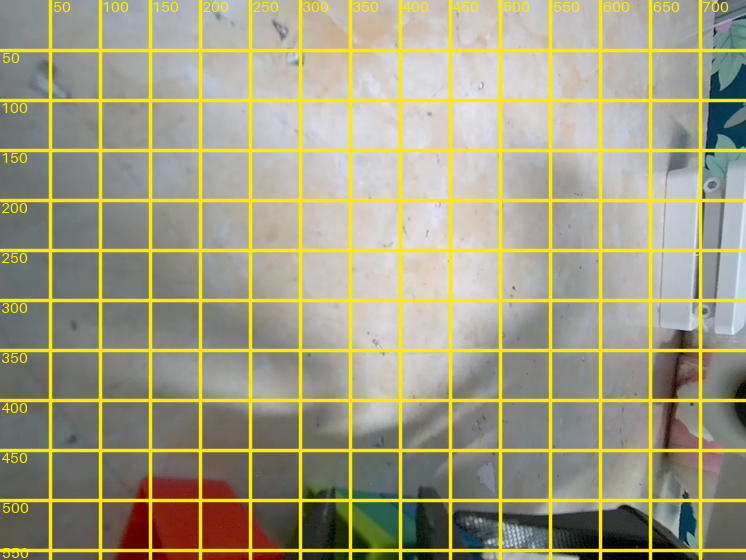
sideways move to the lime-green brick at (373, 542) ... 2 millimetres to the left
